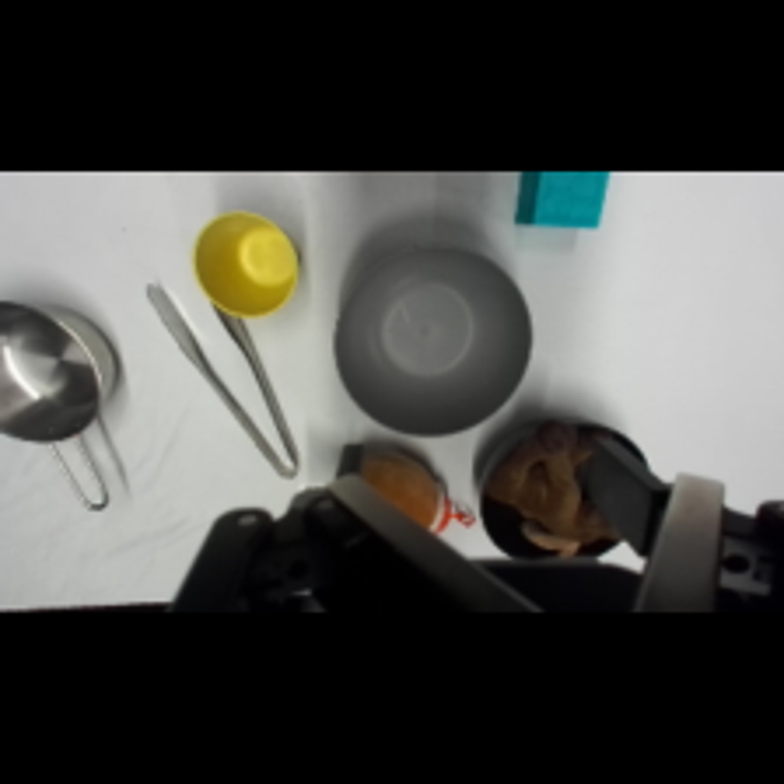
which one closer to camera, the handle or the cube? cube
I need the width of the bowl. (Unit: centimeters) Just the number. 17.3
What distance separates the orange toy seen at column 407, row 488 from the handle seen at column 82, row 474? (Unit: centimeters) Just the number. 36.2
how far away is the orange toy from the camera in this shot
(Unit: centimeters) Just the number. 41.8
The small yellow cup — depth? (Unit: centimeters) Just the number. 39.4
